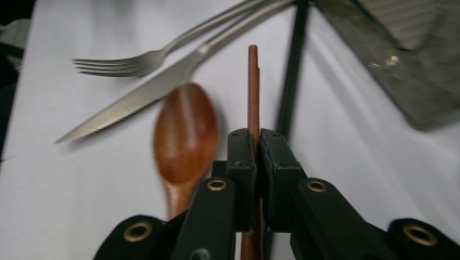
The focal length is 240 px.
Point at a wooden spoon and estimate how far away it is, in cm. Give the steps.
Position in the image: (186, 127)
Opposite edges: (153, 150), (216, 150)
Size in the image = 216 - 153 = 63 px
True size: about 3.7 cm
Depth = focal length * true size / size in the image = 240 * 3.7 / 63 = 14.1 cm
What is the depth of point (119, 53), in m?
0.204
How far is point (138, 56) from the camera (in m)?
0.196
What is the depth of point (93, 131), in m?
0.157
